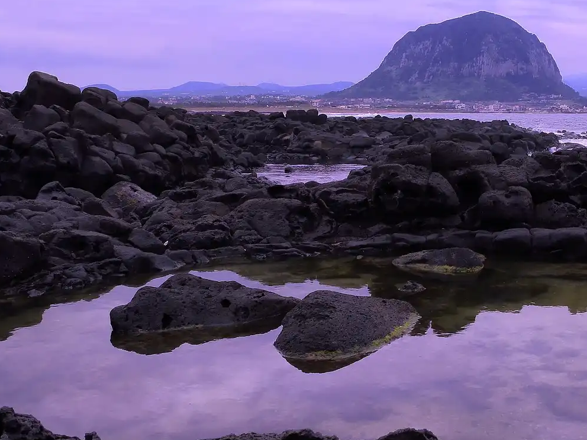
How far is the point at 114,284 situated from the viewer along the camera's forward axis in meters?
11.8

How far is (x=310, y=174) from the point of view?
28179 mm

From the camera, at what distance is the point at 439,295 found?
34.9 ft

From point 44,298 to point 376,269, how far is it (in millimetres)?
4848

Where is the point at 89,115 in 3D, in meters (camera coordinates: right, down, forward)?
(-5.80, -3.02, 23.26)

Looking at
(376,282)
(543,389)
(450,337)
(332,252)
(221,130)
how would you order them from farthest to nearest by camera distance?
(221,130), (332,252), (376,282), (450,337), (543,389)

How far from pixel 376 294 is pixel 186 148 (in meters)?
15.9

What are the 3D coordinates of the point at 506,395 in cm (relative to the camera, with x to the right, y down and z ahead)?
(188, 156, 695)

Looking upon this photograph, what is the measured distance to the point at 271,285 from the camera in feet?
38.2

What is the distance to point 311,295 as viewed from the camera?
899 centimetres

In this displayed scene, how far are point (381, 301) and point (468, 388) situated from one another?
2.45 metres

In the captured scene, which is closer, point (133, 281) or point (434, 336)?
point (434, 336)

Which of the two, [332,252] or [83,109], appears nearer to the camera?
[332,252]

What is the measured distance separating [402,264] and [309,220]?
288 centimetres

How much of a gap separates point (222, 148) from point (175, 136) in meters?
7.11

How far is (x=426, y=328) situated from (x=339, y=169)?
71.5ft

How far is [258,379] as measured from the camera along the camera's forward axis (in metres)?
7.59

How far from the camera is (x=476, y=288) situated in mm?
10993

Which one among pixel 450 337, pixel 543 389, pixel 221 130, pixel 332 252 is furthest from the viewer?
pixel 221 130

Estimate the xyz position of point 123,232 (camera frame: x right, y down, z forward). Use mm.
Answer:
(-2877, 209, 13918)

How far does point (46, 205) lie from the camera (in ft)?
50.1

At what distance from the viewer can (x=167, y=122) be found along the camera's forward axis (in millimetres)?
28799

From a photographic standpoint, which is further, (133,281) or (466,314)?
(133,281)
